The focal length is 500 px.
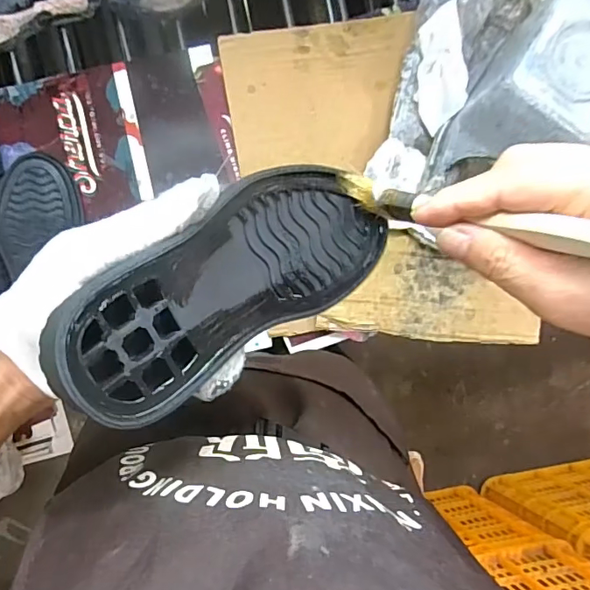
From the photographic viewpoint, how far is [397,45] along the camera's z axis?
0.603 m

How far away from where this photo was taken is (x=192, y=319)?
0.212 meters

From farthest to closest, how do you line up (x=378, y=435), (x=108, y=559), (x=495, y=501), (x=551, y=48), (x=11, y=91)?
(x=495, y=501), (x=11, y=91), (x=551, y=48), (x=378, y=435), (x=108, y=559)

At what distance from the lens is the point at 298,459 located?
26.2cm

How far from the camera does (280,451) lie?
27.0 cm

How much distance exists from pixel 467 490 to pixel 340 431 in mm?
1159

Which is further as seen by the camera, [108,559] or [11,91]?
[11,91]

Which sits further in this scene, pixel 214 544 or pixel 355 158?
pixel 355 158

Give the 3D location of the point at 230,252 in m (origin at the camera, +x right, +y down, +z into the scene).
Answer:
(-0.033, -0.018, 0.241)

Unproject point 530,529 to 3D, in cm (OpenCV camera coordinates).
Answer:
(49.9, 51.1, 107.0)

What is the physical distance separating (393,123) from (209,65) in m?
0.207

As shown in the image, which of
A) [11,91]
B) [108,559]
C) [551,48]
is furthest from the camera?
[11,91]

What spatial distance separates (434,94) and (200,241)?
1.453 ft

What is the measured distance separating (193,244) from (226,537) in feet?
0.406

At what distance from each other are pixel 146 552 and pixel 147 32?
0.592m

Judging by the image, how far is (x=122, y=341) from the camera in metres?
0.189

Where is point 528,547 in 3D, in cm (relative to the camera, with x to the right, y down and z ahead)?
(46.3, 51.5, 99.5)

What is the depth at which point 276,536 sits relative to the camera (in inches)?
7.26

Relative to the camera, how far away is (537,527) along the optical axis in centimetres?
110.6

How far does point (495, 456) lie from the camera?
54.87 inches

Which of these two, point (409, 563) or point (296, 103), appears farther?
point (296, 103)

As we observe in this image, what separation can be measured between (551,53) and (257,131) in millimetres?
268

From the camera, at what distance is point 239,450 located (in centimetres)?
26.2
